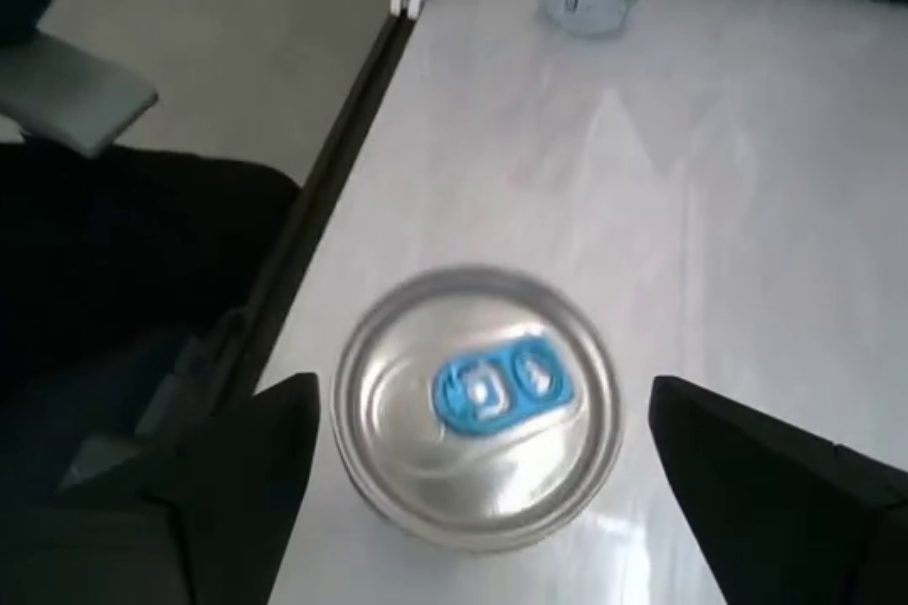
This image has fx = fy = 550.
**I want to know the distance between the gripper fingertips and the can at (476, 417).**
About 1.7 cm straight-line.

